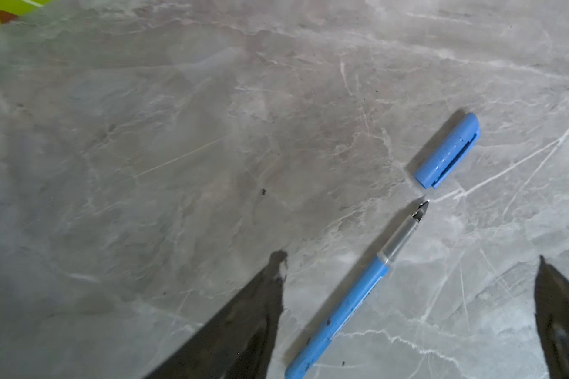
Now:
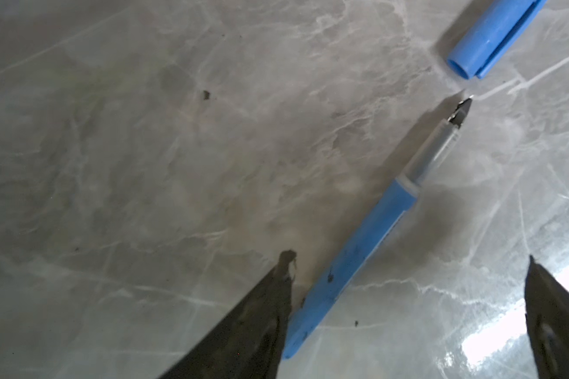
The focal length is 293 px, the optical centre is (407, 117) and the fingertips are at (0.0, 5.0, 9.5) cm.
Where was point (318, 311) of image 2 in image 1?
[318, 348]
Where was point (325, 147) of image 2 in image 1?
[333, 229]
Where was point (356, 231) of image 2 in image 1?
[349, 290]
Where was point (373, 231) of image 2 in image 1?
[360, 291]
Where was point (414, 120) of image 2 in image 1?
[392, 214]
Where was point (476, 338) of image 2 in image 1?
out of view
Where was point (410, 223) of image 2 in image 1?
[385, 287]
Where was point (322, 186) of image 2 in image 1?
[329, 257]
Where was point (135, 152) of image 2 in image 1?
[213, 227]
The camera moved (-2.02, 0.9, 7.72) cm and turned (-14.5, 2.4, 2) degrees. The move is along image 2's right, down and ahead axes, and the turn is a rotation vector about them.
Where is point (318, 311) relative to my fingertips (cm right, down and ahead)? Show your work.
In image 1: (318, 348)
Lens distortion: small, but non-square pixels can throw off triangulation
Estimated depth ≈ 11.6 cm
Right of the camera ≈ -3.5 cm
Down from the camera ≈ 7.2 cm
Offset = (right, down, depth) - fingertips = (-3.5, 7.2, 11.6) - (0.0, 5.0, 9.5) = (-3.5, 2.2, 2.1) cm
Between the fingers? no
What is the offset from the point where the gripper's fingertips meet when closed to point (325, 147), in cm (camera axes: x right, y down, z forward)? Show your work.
In image 1: (333, 229)
Lens distortion: small
Without the rotation = (333, 229) rotated by (14.5, -2.4, -2) degrees = (327, 153)
Parallax in y = 153 - 147 = 6 px, too small to triangulate
Estimated depth ≈ 12.6 cm
Right of the camera = (x - centre x) × depth / focal length = (325 - 407) × 12.6 / 293 = -3.5 cm
Down from the camera = (y - centre y) × depth / focal length = (147 - 117) × 12.6 / 293 = 1.3 cm
Offset = (right, down, depth) - fingertips = (-3.5, 1.3, 12.6) - (0.0, 5.0, 9.5) = (-3.5, -3.7, 3.1) cm
Between the fingers? no
